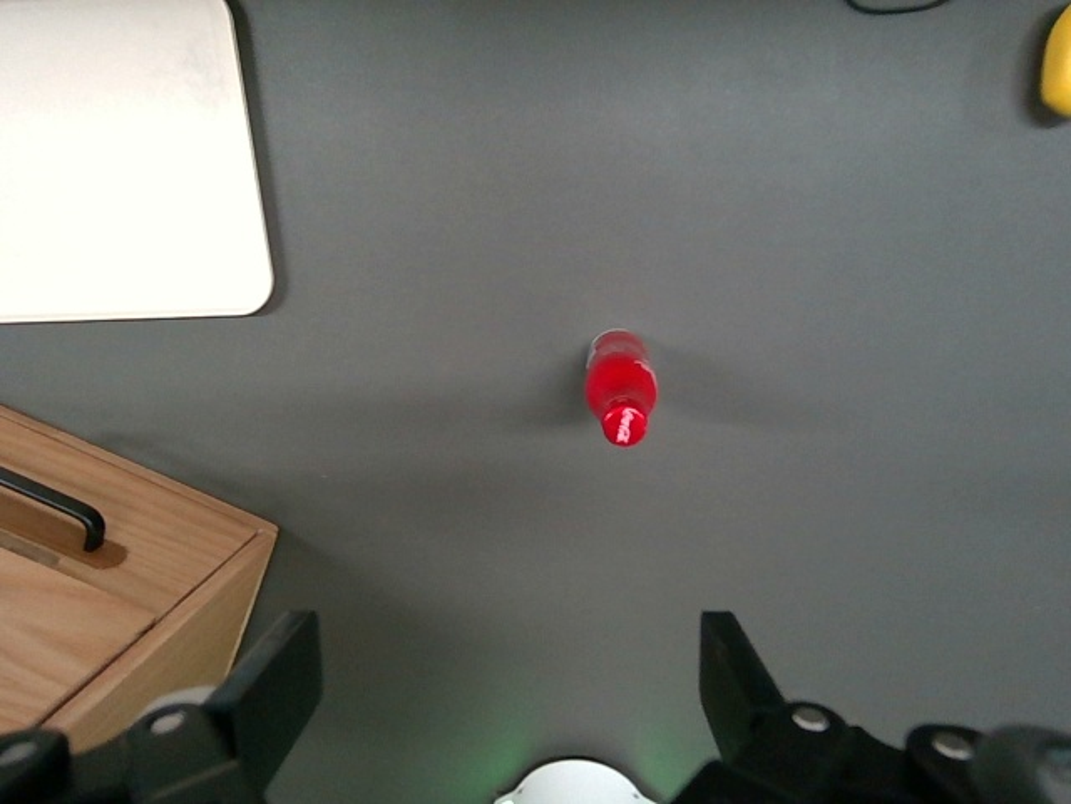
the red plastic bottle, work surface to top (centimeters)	19.3
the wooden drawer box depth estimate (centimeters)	44.0
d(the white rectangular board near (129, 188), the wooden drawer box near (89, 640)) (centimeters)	37.7
